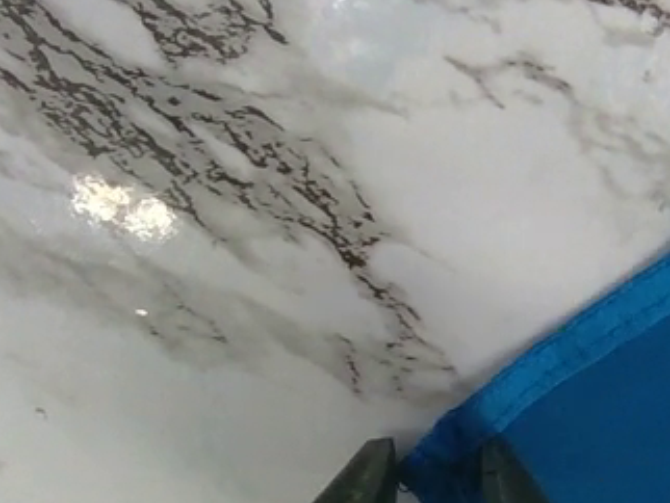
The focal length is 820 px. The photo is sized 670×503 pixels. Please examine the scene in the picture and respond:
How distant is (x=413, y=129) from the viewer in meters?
0.134

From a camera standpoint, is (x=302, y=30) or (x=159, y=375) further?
(x=159, y=375)

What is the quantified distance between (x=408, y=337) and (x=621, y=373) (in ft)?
0.124

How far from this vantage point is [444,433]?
145 mm

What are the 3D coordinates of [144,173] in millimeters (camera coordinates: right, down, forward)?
(-31, -12, 145)

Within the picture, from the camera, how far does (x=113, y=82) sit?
0.142 meters

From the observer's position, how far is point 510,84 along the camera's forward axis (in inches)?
5.10

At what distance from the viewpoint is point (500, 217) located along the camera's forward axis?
0.442ft

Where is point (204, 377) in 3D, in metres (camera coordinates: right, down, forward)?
(-0.023, 0.023, 0.153)

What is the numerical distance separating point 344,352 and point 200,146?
0.138 ft

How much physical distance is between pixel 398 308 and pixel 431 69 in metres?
0.040

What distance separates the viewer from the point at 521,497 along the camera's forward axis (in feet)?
0.351

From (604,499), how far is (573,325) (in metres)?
0.035

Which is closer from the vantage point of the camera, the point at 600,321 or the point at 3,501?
the point at 600,321

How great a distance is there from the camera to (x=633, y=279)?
0.435 feet

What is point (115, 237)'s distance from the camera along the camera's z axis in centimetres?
14.9

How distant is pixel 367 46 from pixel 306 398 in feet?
0.203

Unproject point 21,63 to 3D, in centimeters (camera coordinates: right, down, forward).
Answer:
(-4.9, -2.9, 14.4)

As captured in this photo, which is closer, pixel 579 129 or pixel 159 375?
pixel 579 129

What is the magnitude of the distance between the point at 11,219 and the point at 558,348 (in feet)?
0.317

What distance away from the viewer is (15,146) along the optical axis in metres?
0.148
